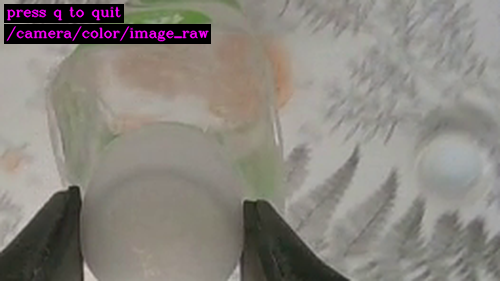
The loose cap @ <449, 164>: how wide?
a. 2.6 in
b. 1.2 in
b. 1.2 in
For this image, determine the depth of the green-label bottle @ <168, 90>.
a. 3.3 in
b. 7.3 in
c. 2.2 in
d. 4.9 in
b. 7.3 in
